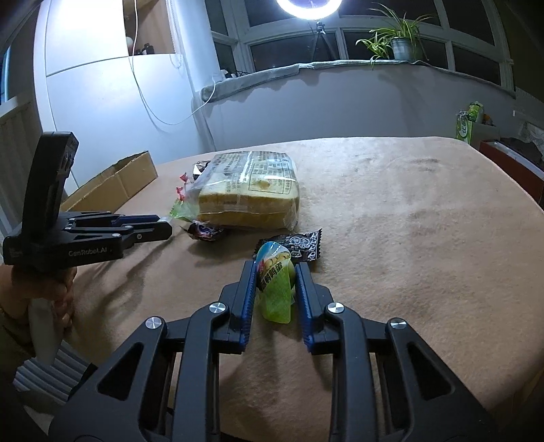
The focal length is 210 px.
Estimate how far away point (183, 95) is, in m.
0.707
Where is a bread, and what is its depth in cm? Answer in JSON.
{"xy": [246, 189], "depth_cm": 15.7}
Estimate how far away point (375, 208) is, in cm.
17.9
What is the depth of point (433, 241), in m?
0.127
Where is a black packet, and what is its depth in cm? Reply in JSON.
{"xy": [303, 246], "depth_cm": 14.3}
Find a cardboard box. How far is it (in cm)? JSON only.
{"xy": [112, 187], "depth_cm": 29.9}
